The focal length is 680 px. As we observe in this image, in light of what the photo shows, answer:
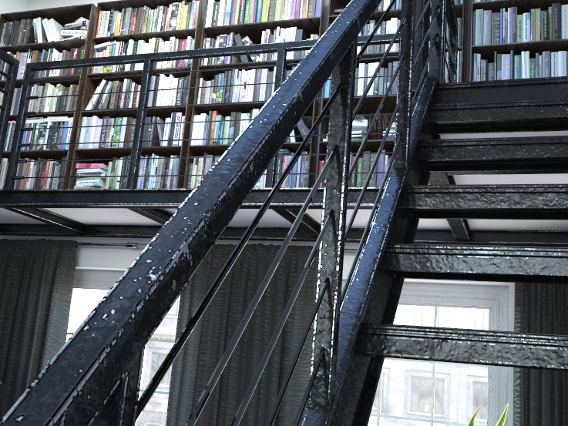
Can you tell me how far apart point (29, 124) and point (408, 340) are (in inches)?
176

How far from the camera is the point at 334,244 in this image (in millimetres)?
1018

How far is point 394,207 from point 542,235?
276 centimetres

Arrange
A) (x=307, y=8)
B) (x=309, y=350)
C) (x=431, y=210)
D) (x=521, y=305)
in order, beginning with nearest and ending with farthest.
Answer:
(x=431, y=210) → (x=521, y=305) → (x=309, y=350) → (x=307, y=8)

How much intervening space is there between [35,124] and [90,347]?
4.91 m

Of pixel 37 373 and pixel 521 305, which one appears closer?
pixel 521 305

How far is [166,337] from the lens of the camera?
472 centimetres

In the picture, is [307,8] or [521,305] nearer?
[521,305]

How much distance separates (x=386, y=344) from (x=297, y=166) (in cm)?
314

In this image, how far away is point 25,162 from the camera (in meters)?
4.13

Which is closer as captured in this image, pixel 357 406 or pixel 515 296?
pixel 357 406

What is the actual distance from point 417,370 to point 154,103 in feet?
8.17

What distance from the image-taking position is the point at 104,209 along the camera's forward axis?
431 cm

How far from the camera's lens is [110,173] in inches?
185

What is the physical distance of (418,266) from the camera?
1366 mm

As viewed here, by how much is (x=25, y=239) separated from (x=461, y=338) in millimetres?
4468

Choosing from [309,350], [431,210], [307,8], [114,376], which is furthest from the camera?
[307,8]

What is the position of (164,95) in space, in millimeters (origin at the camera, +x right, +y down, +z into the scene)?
(-825, -809, 4712)

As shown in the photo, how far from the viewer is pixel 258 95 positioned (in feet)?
14.7

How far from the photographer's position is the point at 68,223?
4.75m

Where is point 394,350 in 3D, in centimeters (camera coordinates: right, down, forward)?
(19, 23, 116)

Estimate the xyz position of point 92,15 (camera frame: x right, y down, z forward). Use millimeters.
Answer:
(-1430, -1475, 5080)

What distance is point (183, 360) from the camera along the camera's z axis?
4373mm
